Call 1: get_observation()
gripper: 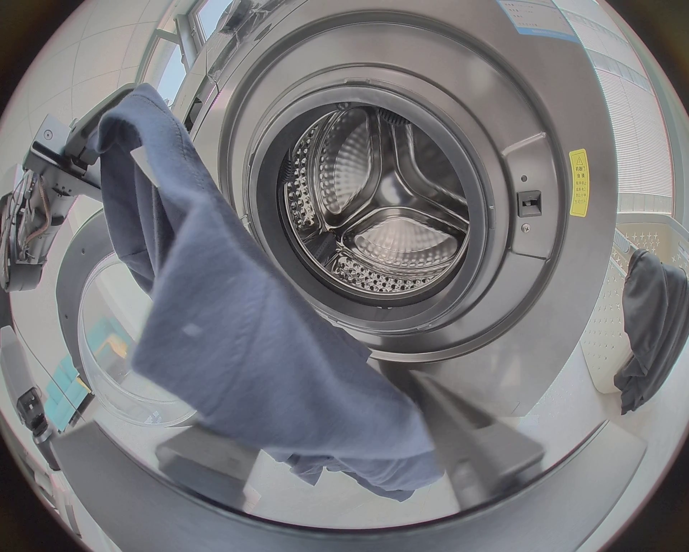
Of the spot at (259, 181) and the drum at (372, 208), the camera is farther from the drum at (372, 208).
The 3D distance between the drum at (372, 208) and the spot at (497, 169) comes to 379 millimeters.
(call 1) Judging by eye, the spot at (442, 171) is 355 millimeters from the camera.
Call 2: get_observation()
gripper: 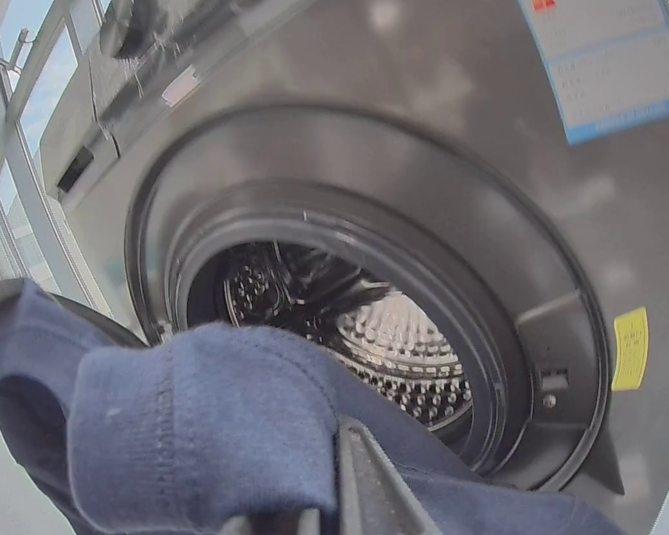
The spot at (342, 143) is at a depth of 177 millimeters.
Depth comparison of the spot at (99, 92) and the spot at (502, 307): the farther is the spot at (99, 92).
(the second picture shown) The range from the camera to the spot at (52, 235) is 1885 millimeters.
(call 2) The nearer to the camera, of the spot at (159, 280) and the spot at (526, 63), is the spot at (526, 63).
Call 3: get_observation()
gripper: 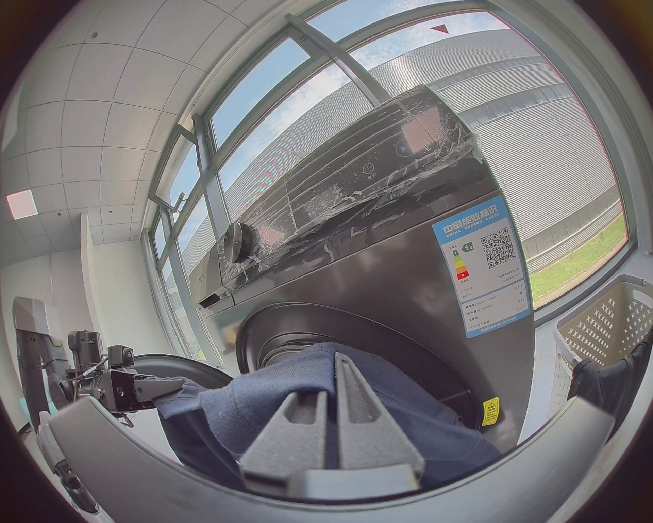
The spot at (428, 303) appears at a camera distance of 141 millimeters.
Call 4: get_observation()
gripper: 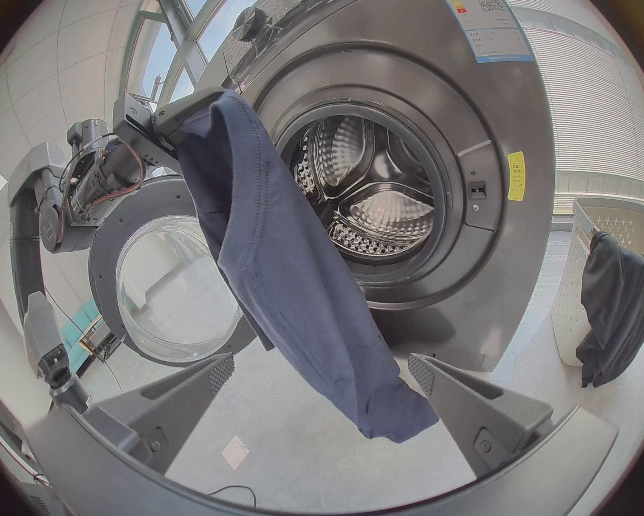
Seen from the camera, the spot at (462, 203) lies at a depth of 193 millimeters.
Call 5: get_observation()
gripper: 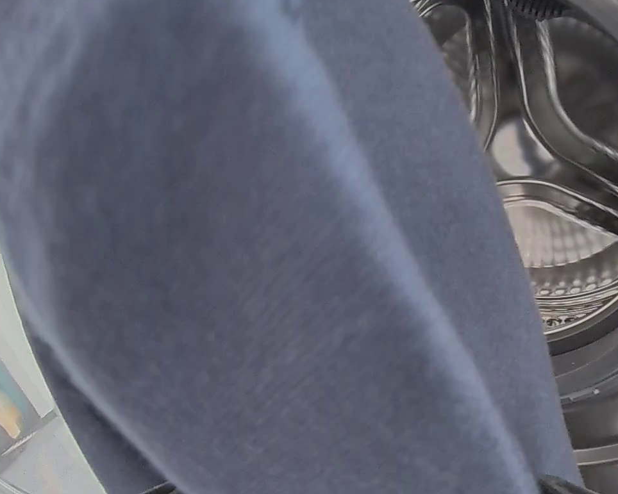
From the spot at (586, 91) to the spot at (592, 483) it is 425 millimeters.
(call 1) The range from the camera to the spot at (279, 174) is 252 millimeters.
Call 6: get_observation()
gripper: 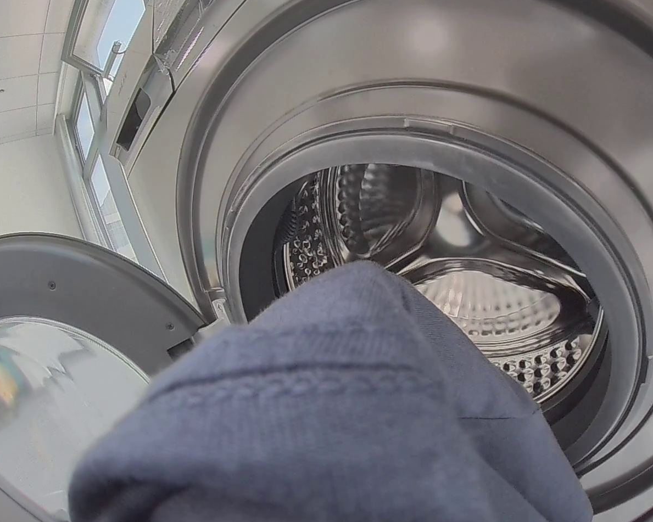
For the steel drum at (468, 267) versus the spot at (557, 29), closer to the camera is the spot at (557, 29).
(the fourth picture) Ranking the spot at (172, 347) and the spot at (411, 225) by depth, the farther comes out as the spot at (411, 225).
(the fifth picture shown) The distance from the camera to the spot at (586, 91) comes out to 307 millimeters.
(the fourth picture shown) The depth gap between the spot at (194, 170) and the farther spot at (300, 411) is 299 millimeters.
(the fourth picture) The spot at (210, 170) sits 155 millimeters from the camera.
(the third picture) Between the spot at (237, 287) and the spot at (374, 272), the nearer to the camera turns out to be the spot at (374, 272).
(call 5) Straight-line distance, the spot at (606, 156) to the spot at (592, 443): 338 millimeters.
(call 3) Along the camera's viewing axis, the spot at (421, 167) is 118 millimeters out.
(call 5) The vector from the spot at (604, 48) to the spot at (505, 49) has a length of 123 millimeters.
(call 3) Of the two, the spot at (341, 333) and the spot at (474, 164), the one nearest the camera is the spot at (474, 164).
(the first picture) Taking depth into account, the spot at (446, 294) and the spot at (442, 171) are 318 millimeters apart.
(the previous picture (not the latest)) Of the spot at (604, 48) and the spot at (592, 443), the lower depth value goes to the spot at (592, 443).
